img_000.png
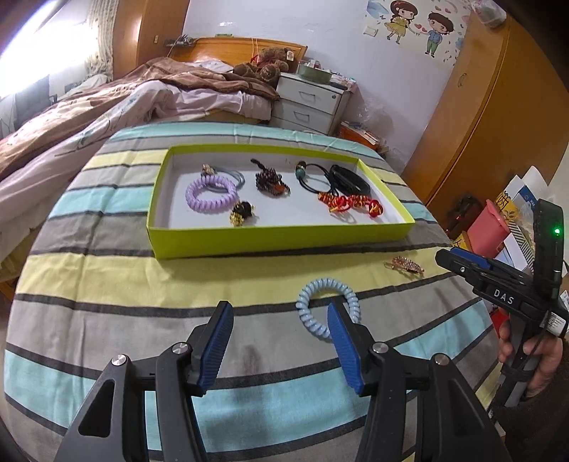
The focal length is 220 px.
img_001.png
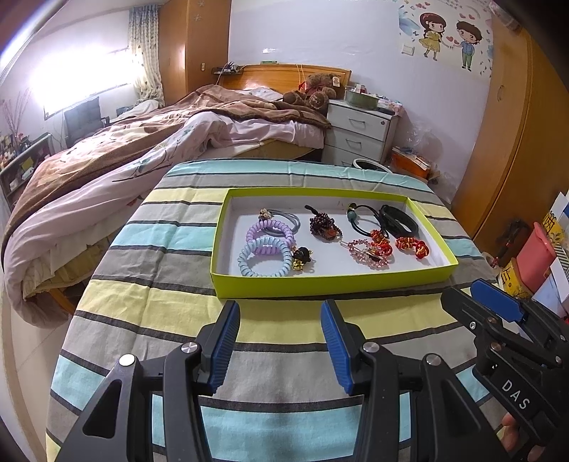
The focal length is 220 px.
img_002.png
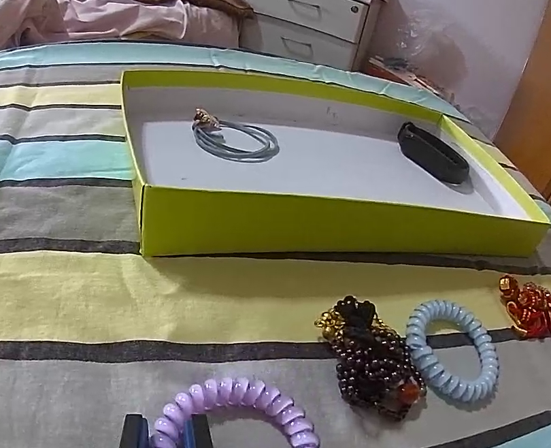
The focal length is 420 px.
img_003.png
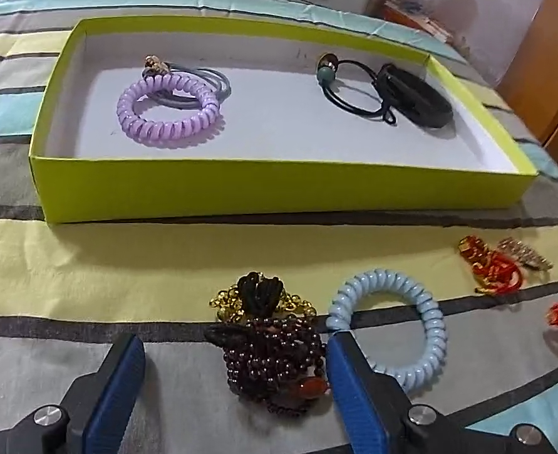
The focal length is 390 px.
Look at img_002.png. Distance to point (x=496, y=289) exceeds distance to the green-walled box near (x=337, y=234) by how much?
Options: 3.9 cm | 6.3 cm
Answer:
3.9 cm
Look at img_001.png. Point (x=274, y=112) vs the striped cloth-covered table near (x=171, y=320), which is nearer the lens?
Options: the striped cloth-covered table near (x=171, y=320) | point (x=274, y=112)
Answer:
the striped cloth-covered table near (x=171, y=320)
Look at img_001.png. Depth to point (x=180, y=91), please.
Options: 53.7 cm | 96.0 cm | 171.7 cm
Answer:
171.7 cm
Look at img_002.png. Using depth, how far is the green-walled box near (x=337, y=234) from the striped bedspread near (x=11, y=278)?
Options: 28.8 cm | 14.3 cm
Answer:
14.3 cm
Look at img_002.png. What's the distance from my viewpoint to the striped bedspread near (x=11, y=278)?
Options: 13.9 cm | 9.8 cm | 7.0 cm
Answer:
13.9 cm
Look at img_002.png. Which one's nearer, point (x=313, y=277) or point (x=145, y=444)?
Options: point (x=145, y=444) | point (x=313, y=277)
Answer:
point (x=145, y=444)
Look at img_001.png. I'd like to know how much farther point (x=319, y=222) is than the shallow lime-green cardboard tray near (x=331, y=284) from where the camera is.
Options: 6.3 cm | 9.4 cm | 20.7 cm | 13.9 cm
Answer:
6.3 cm
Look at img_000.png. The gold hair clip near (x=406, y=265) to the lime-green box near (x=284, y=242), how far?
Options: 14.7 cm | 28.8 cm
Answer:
14.7 cm
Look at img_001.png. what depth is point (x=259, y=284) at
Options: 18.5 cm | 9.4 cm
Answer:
18.5 cm
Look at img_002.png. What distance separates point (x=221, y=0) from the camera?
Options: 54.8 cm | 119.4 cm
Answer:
119.4 cm
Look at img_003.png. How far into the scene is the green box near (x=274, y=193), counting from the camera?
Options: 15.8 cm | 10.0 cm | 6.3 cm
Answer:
15.8 cm
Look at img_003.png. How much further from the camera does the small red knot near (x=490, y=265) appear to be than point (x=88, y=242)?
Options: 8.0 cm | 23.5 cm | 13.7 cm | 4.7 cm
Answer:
4.7 cm
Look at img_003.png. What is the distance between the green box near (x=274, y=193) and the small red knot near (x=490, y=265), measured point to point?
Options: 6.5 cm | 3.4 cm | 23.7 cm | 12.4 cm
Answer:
12.4 cm
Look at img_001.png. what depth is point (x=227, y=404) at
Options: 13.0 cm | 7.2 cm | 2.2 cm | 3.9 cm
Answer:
13.0 cm
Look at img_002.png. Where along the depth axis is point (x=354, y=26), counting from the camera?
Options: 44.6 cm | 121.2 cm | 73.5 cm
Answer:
121.2 cm
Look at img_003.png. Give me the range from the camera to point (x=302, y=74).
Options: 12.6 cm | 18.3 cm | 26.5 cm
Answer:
26.5 cm
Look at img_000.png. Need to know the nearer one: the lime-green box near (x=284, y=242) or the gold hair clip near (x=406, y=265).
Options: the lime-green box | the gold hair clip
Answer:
the lime-green box
